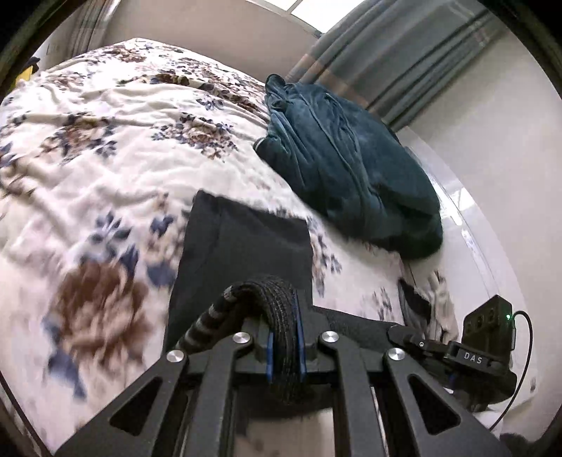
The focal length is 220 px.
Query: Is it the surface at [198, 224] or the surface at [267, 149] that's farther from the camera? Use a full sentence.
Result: Comparing the surface at [198, 224] with the surface at [267, 149], the object at greater depth is the surface at [267, 149].
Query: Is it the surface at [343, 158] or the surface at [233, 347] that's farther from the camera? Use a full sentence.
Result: Comparing the surface at [343, 158] with the surface at [233, 347], the object at greater depth is the surface at [343, 158].
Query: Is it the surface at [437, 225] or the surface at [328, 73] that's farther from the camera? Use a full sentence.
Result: Comparing the surface at [437, 225] with the surface at [328, 73], the object at greater depth is the surface at [328, 73].
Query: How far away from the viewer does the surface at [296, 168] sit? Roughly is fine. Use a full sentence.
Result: In camera coordinates, the surface at [296, 168] has a depth of 55 centimeters.
